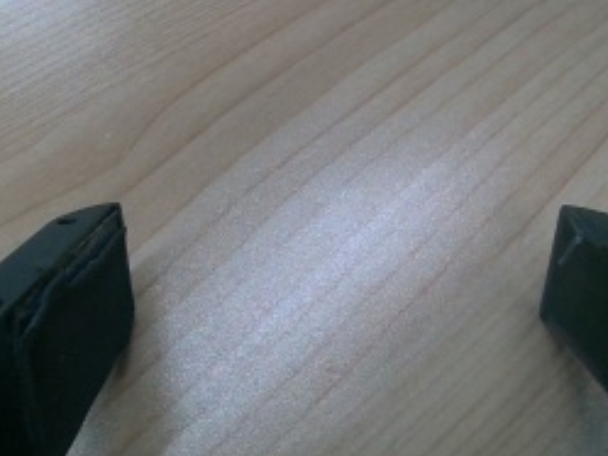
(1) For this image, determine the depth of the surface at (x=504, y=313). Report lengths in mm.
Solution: 106 millimeters
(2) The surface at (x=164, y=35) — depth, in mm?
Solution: 136 millimeters
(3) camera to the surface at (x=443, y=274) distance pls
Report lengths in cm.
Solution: 11 centimeters
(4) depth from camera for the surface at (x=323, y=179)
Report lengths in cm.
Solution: 12 centimeters
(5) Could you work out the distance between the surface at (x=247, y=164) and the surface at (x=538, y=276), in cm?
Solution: 7 centimeters
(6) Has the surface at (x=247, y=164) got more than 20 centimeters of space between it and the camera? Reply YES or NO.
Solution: NO
